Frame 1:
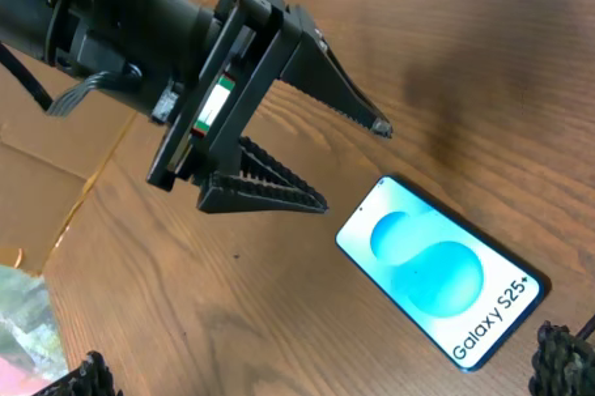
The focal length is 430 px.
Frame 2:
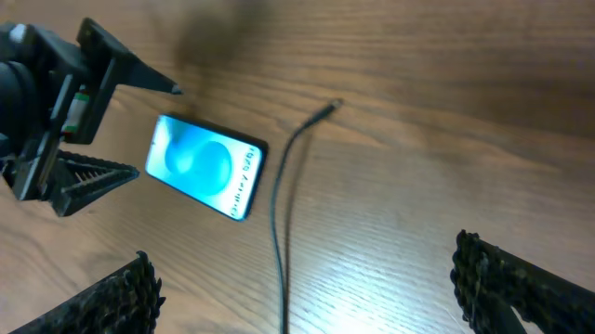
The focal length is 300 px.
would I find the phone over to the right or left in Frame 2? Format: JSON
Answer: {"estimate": "left"}
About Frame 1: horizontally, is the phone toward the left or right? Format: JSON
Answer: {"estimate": "right"}
